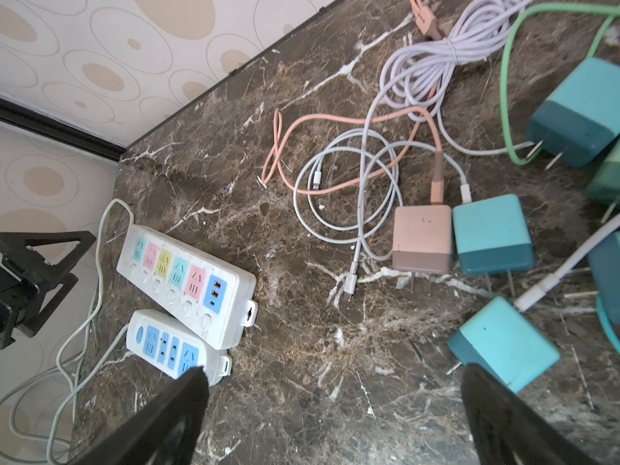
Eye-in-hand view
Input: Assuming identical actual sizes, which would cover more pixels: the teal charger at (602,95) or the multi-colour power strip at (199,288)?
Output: the teal charger
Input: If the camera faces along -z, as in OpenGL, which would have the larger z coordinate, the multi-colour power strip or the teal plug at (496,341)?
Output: the teal plug
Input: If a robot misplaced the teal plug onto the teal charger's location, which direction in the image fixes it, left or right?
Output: left
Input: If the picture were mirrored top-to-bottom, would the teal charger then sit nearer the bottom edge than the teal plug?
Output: yes
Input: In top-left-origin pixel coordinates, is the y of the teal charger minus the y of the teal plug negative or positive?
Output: negative
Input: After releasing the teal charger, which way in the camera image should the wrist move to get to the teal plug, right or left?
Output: left
